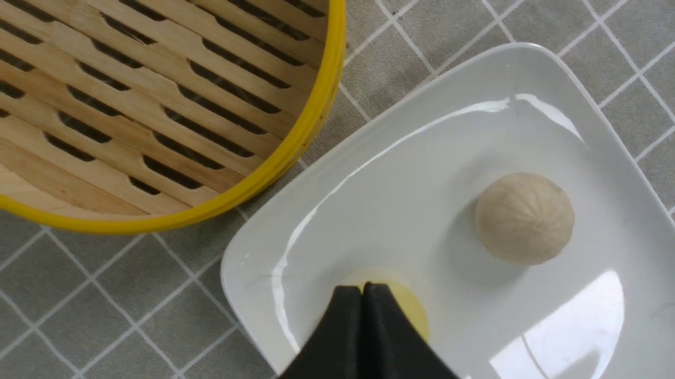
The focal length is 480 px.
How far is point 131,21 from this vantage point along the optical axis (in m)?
0.255

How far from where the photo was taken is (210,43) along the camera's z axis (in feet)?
0.863

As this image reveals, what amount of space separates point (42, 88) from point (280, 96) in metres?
0.129

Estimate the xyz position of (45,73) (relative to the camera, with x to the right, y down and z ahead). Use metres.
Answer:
(-0.160, -0.066, 0.260)

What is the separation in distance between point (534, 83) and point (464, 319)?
0.488 feet

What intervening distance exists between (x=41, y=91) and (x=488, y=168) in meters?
0.257

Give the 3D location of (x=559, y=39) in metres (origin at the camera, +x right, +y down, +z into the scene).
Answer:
(0.135, -0.097, 0.296)

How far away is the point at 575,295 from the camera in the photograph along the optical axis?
293 mm

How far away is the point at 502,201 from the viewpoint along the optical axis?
0.259 meters

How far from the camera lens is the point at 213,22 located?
10.00 inches

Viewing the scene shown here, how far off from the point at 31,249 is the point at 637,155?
0.384 meters

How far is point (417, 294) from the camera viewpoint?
28.8cm

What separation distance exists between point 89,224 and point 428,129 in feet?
0.620

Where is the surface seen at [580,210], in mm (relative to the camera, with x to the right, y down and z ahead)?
(146, 9, 291)

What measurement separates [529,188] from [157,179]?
0.203 meters

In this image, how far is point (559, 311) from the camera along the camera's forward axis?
0.294 meters

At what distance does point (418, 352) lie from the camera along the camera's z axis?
85mm

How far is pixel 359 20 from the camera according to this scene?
0.955 feet
